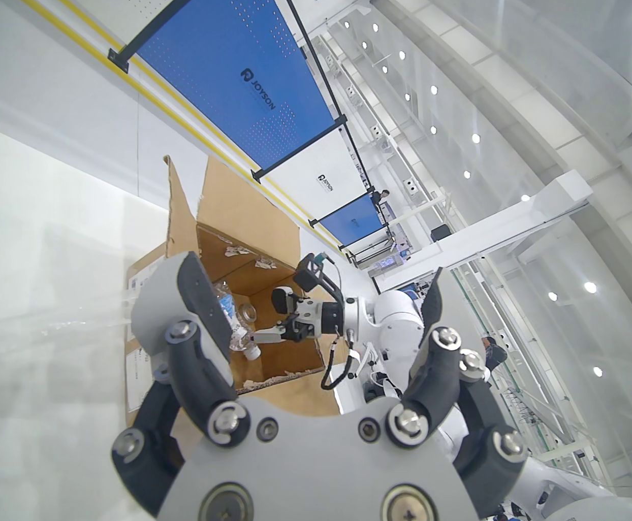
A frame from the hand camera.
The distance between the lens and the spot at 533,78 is 4.1 m.
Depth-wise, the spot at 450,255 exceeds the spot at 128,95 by 3.8 m.
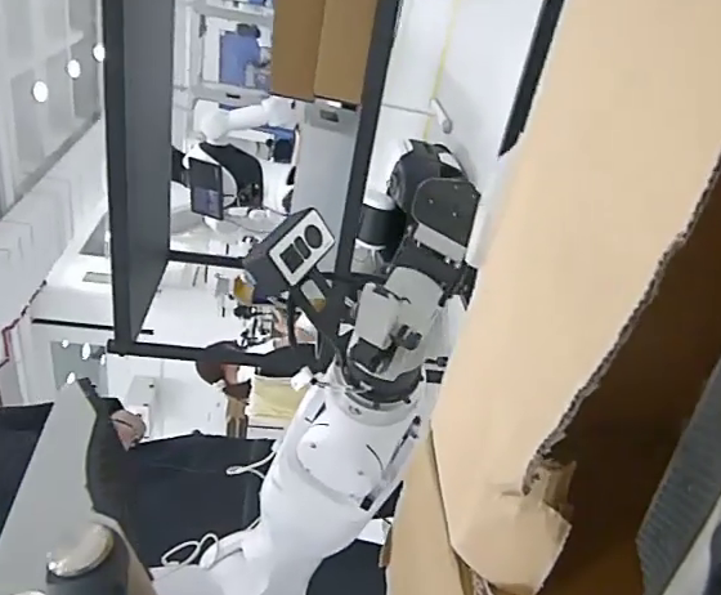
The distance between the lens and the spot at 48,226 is 5.3 m.
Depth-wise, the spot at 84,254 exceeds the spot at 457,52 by 2.7 m.
